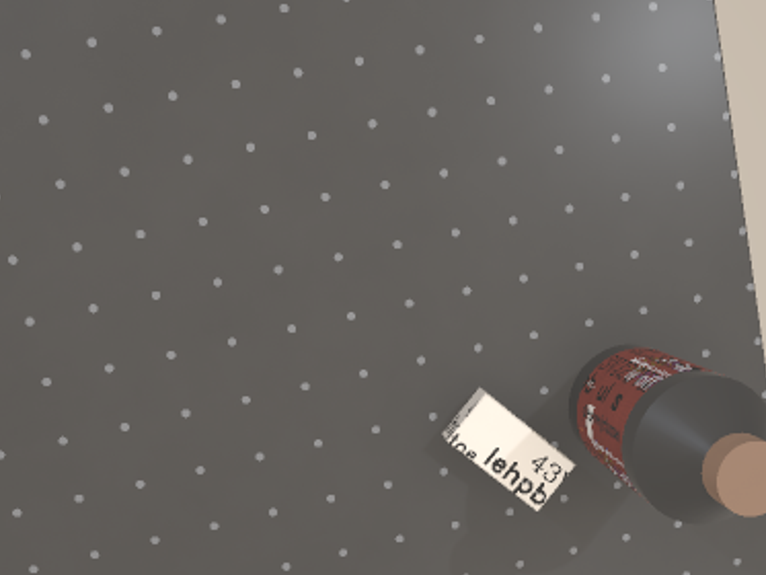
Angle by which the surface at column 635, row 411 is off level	88°
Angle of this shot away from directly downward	7°
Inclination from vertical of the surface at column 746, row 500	90°
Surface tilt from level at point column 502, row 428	0°
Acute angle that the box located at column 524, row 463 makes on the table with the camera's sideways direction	39°
